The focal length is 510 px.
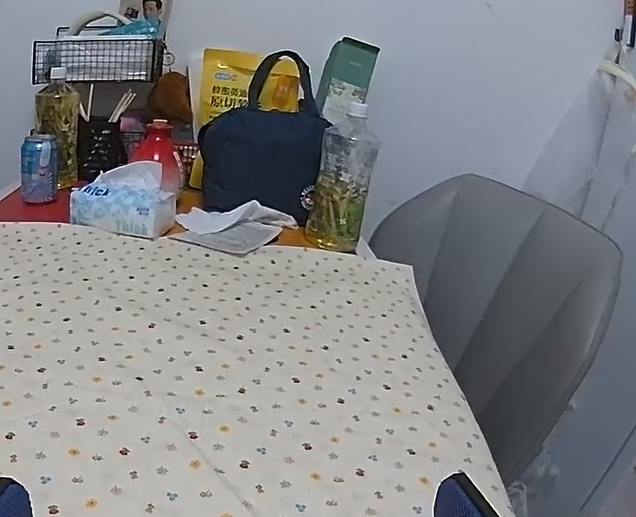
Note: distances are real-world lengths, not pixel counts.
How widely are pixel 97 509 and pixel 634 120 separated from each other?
1.342 metres

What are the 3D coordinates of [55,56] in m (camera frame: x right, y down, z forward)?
(-0.495, -0.425, 0.862)

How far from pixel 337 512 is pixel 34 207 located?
694 mm

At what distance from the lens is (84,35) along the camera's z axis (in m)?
0.881

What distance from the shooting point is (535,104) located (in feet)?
3.922

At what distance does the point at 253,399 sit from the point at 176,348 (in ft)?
0.314

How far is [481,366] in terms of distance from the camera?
2.695 ft

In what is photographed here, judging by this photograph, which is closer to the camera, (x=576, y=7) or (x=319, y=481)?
(x=319, y=481)

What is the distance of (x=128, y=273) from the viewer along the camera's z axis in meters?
0.577

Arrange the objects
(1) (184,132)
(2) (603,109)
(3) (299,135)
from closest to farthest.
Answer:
(3) (299,135), (1) (184,132), (2) (603,109)

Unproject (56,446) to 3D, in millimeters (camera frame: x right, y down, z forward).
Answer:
(-183, 130, 307)

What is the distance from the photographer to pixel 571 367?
2.082 feet

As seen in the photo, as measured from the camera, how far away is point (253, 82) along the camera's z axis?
816mm

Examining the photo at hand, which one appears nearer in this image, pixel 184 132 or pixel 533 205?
pixel 533 205

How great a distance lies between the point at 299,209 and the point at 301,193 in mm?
27

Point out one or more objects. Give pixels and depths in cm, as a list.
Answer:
- flowered tablecloth [147, 388]: 39.2 cm

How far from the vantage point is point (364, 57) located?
3.387ft

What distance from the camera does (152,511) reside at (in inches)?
11.01
